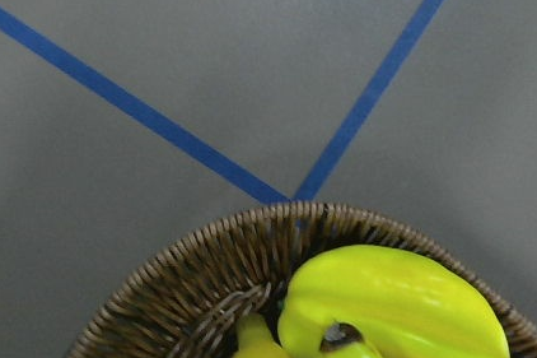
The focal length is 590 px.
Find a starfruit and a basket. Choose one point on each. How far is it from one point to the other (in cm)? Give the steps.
Starfruit: at (433, 325), depth ≈ 25.4 cm
Basket: at (171, 317), depth ≈ 28.7 cm
Gap across the image ≈ 11.9 cm
Depth gap = 28.7 − 25.4 = 3.3 cm
Distance = √(gap across the image² + depth gap²) = √(11.9² + 3.3²) = 12.3 cm
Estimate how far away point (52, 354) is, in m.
0.298
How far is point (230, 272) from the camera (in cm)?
29.2
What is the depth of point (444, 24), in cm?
33.6
